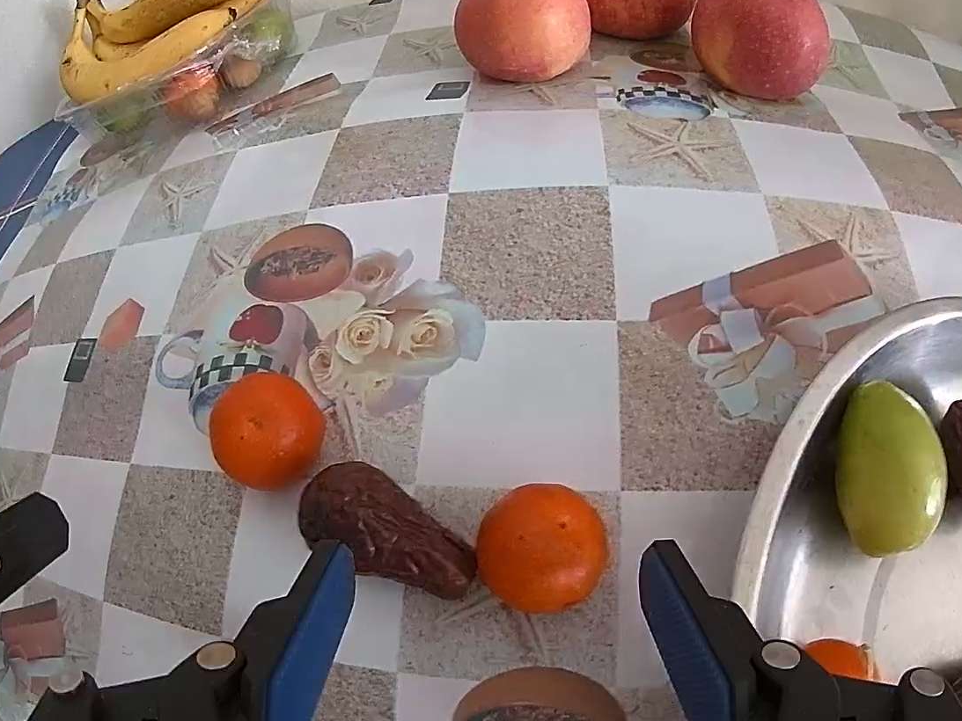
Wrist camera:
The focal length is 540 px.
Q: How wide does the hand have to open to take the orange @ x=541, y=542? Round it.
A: 0.03m
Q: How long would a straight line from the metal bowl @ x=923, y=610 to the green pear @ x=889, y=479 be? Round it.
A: 0.06m
